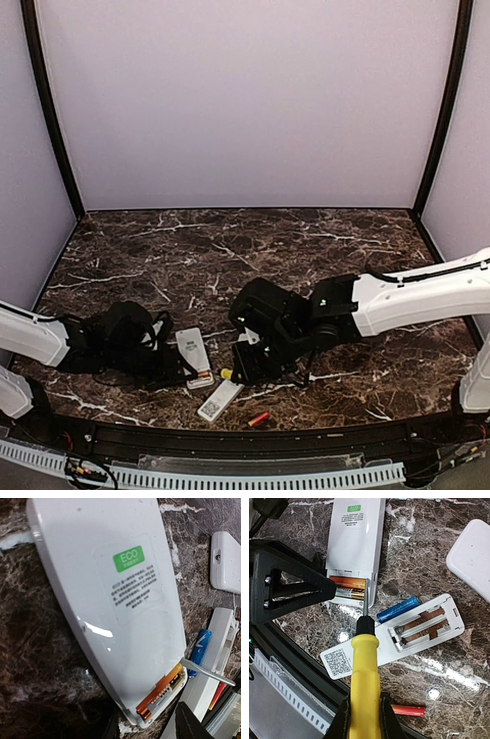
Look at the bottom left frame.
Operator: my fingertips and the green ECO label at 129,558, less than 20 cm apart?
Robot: yes
